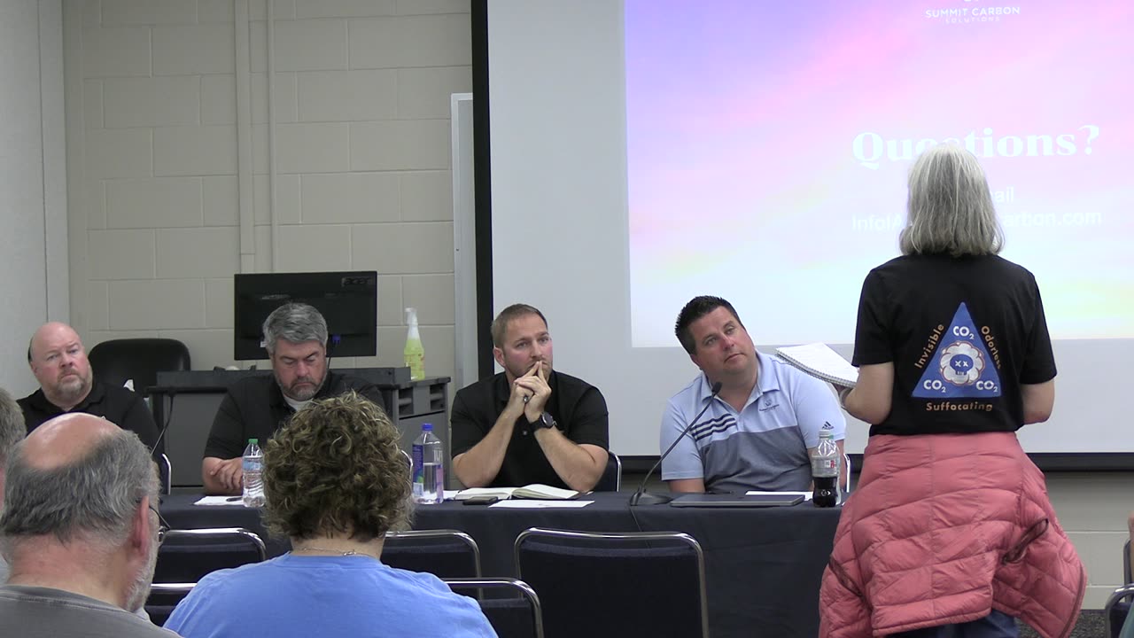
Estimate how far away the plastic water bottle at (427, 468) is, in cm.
615.6
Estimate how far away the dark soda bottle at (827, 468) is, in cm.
532.8
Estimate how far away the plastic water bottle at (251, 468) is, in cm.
627.7
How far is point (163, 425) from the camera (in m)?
7.90
